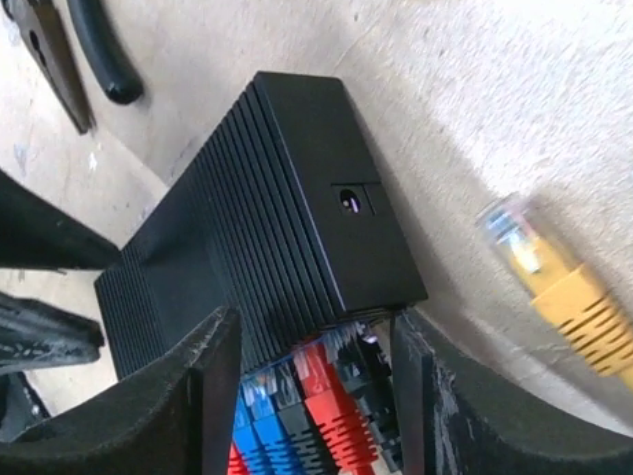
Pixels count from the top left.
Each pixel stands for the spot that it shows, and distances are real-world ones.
Q1. how far away is the point at column 619, row 234 from the point at column 536, row 225
No need to be exact.
A1. 2 centimetres

Q2. How far is the point at column 536, row 225 from me, looking through this camera?
[a] 10 centimetres [b] 14 centimetres
A2. [b] 14 centimetres

Q3. distance camera the point at column 619, row 234
[a] 12 centimetres [b] 19 centimetres
A3. [a] 12 centimetres

Q4. Quick one: depth of the point at column 221, row 84?
[a] 20 centimetres [b] 33 centimetres
A4. [a] 20 centimetres

Q5. Which sits closer to the camera, the point at column 125, row 80 or the point at column 382, row 25, in this frame?
[a] the point at column 382, row 25 [b] the point at column 125, row 80
A5. [a] the point at column 382, row 25

Q6. The point at column 221, row 84 to the point at column 497, row 298, how far?
[a] 5 centimetres [b] 25 centimetres [c] 11 centimetres [d] 2 centimetres
A6. [c] 11 centimetres

